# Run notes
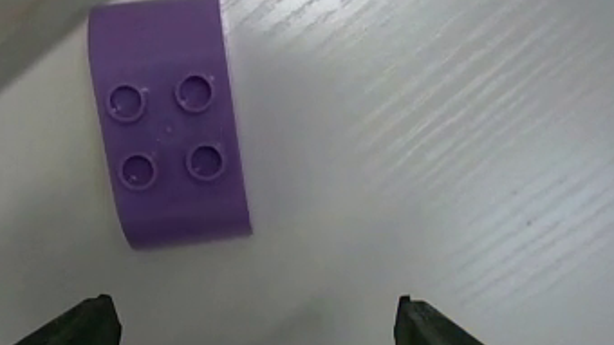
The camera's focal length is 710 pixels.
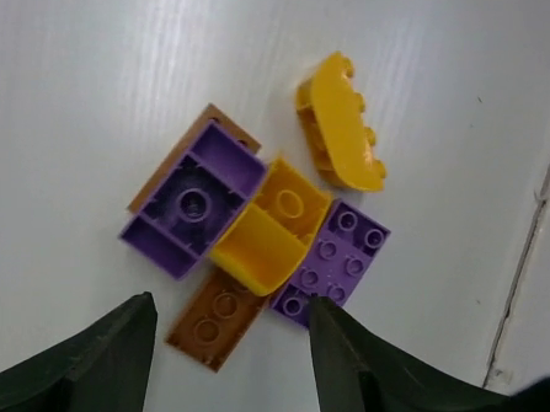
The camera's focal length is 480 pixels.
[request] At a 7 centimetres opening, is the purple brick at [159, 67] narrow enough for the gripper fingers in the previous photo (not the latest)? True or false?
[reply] true
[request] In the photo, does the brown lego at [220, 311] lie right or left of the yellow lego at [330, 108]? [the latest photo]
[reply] left
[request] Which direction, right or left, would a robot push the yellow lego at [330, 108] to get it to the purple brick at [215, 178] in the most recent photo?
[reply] left
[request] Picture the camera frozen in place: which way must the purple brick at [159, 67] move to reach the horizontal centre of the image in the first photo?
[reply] right
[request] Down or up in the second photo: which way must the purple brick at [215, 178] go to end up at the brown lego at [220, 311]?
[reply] down
